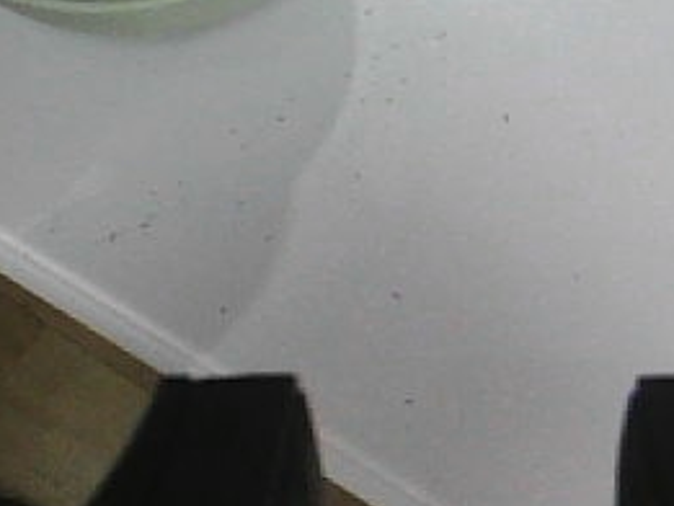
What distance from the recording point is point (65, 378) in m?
1.135

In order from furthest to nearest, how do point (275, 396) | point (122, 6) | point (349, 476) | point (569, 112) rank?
1. point (569, 112)
2. point (349, 476)
3. point (122, 6)
4. point (275, 396)

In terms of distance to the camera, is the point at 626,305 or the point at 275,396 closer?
the point at 275,396

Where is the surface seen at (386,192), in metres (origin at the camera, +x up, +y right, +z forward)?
(0.017, 0.014, 0.360)

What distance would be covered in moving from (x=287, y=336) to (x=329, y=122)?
6.3cm

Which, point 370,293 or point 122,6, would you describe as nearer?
point 122,6

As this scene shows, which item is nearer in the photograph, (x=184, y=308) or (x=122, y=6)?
(x=122, y=6)

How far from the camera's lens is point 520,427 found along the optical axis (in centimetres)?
34.1

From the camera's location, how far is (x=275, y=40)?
37.3cm

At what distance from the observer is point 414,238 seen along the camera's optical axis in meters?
0.356

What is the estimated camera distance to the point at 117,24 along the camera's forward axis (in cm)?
33.0

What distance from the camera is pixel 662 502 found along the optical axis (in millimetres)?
94

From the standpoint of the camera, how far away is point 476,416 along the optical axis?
0.342 m

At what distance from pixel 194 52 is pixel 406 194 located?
76 millimetres

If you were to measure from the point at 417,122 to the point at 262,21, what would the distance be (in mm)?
56

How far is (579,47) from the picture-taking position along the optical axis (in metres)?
0.368

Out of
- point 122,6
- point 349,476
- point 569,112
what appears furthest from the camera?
point 569,112

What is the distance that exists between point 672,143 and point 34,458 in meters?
0.860

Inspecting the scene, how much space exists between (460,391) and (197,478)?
0.254m

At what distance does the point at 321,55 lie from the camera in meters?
0.371

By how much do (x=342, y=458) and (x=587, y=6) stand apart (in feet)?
0.491

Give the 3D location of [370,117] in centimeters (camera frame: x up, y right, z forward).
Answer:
(3.9, 1.0, 36.6)

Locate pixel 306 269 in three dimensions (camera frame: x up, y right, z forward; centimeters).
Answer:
(-0.5, -0.8, 35.5)
